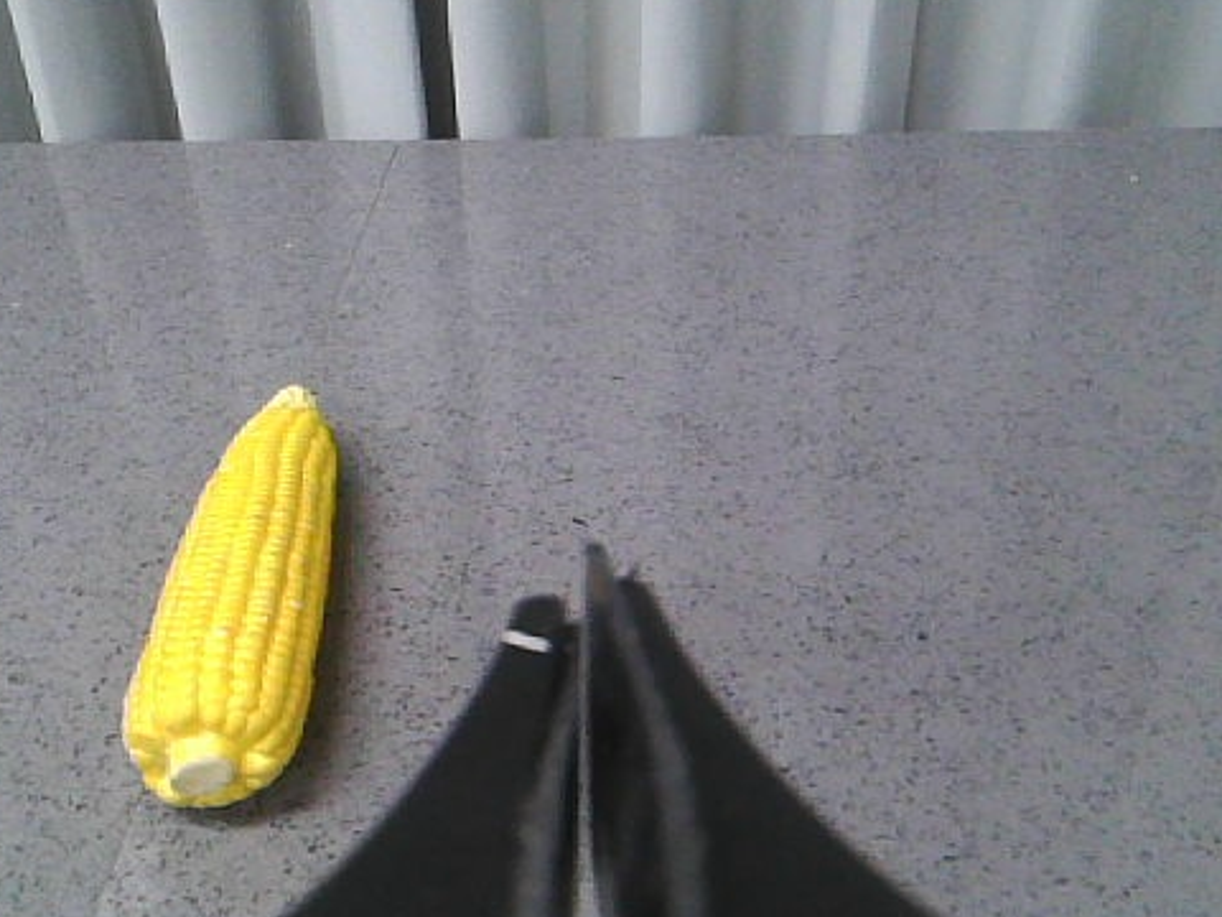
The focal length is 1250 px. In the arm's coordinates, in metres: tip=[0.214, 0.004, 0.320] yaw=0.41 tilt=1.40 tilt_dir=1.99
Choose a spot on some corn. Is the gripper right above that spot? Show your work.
Corn: pixel (220, 691)
Spot straight below the gripper: below the image
Gap right in the image ≈ -0.109 m
Gap up in the image ≈ 0.163 m
Image right, in the arm's axes = (cos(yaw), sin(yaw)) = (cos(0.41), sin(0.41)) = (0.917, 0.399)
Image up, in the arm's axes = (-sin(yaw), cos(yaw)) = (-0.399, 0.917)
Move = gap right × image right + gap up × image up = -0.109 × (0.917, 0.399) + 0.163 × (-0.399, 0.917) = (-0.165, 0.106) m
New position = tip + move = (0.214, 0.004) + (-0.165, 0.106) = (0.049, 0.110) m
Length of the move = √((-0.165)² + 0.106²) = 0.196 m
Lined up (within 0.02 m)? 0.196 ≥ 0.02, so no
